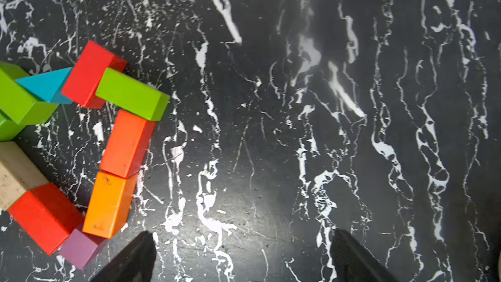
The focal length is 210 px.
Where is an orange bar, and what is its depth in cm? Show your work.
Pixel: (109, 204)
Edges: (101, 237), (117, 176)
Size in pixels = √((117 - 101)² + (237 - 176)²) = 63 px
Real size ≈ 6.0 cm
Distance = focal length × real size / size in pixels = 210 × 6.0 / 63 = 20.0 cm
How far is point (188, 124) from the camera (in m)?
0.25
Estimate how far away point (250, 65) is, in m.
0.25
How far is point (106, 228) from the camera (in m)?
0.22
